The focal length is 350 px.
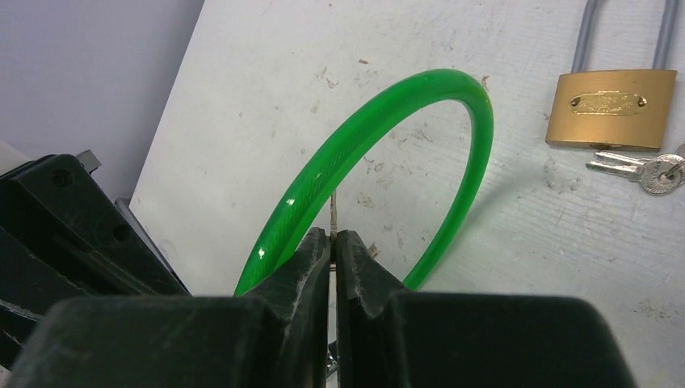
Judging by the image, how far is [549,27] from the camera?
245mm

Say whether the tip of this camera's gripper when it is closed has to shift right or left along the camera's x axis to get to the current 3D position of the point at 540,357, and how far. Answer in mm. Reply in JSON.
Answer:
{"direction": "right", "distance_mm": 20}

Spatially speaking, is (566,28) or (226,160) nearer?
(566,28)

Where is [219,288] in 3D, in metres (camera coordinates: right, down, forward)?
(-0.149, 0.117, 0.431)

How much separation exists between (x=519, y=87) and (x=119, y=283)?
271mm

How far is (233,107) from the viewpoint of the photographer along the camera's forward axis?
0.476m

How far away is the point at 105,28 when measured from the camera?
21.36 inches

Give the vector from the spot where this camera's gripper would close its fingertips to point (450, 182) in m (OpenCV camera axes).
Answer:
(0.089, -0.027, 0.123)

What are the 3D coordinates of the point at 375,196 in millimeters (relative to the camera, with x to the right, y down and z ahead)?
(31, 2, 312)

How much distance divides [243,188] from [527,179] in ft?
1.032

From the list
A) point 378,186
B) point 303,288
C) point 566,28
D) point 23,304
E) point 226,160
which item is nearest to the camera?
point 303,288

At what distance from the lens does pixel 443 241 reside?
250 mm

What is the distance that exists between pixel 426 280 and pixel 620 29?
0.210m

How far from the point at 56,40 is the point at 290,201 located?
0.613 metres

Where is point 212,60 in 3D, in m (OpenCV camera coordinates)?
(-0.196, -0.204, 0.535)

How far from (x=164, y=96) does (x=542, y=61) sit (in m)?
0.619

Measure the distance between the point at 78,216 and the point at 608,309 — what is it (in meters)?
0.276

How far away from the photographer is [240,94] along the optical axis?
47.2 centimetres

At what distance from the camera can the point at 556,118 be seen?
223 millimetres

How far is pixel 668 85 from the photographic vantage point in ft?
0.627

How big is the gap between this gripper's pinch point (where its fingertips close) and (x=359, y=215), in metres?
0.172

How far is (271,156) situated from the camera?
40.9 cm

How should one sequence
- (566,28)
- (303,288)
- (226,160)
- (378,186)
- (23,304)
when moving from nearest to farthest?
(303,288), (23,304), (566,28), (378,186), (226,160)

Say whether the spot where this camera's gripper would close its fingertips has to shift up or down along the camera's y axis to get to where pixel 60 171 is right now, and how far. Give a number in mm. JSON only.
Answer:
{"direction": "up", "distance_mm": 27}

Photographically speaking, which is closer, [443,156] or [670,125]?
[670,125]

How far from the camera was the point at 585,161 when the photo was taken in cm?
22.0

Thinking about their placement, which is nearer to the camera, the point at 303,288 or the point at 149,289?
the point at 303,288
